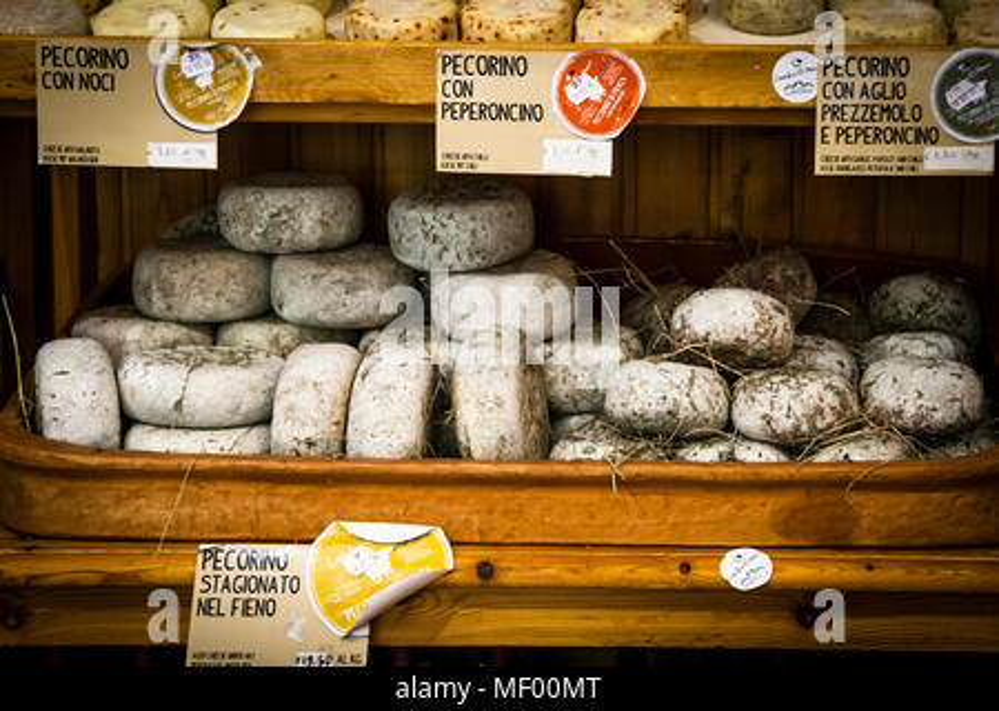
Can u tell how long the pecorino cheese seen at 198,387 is approx. 14 cm
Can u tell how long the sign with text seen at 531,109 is approx. 17 cm
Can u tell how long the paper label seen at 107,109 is approx. 17 cm
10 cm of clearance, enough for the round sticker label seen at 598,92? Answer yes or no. yes
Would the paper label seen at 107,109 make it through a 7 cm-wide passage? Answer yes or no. no
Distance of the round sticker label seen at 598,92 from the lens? approx. 127 cm
